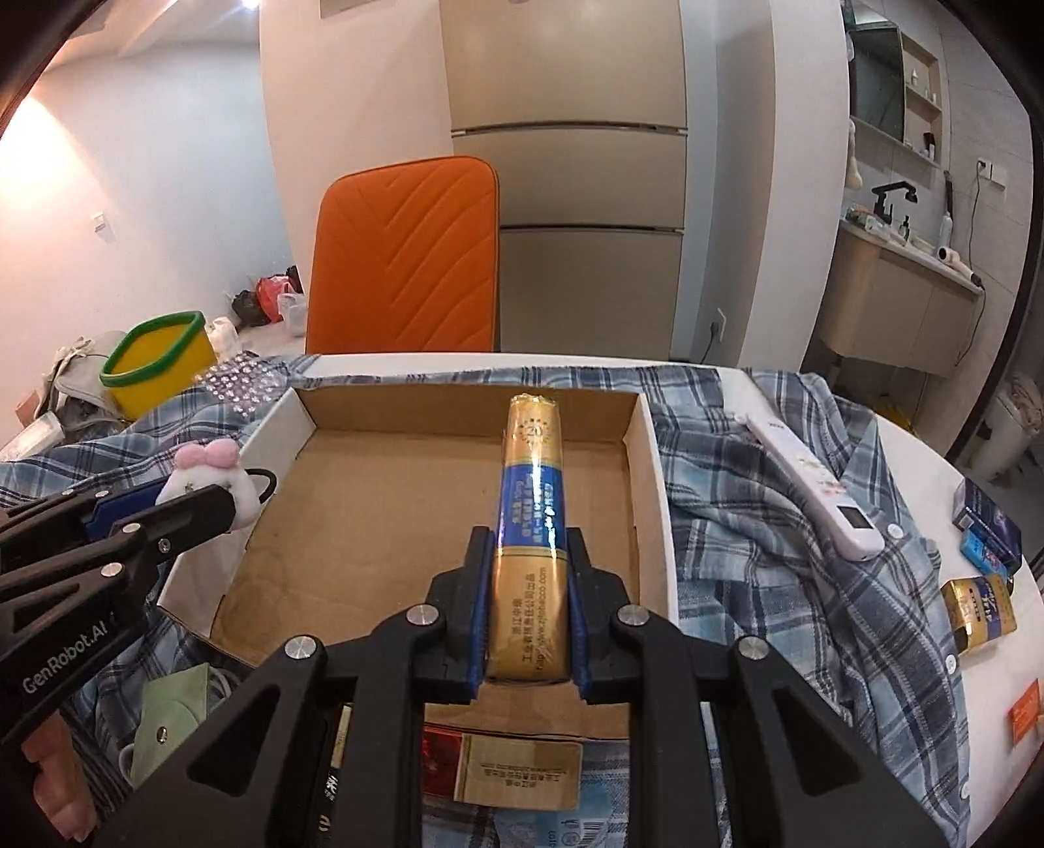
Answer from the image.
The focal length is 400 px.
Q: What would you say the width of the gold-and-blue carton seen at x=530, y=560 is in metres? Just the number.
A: 0.018
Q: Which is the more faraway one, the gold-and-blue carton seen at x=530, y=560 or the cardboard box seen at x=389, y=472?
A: cardboard box
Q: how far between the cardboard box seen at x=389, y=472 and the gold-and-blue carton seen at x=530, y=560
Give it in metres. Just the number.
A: 0.174
